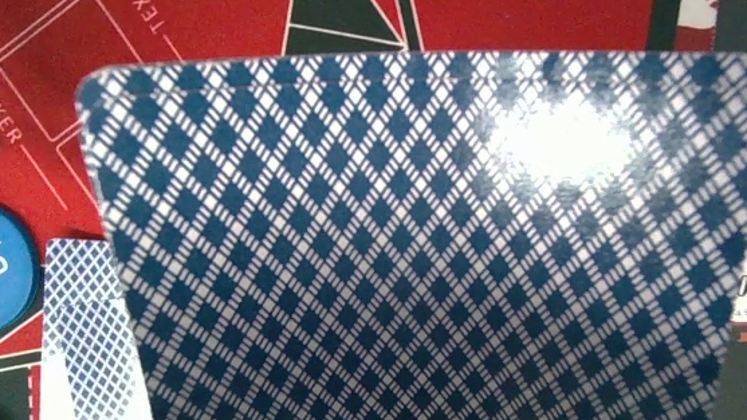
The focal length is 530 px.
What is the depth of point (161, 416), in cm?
5.6
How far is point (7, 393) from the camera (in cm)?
19.9
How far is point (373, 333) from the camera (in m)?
0.053
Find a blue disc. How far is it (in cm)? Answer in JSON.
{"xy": [8, 251], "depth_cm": 19.0}
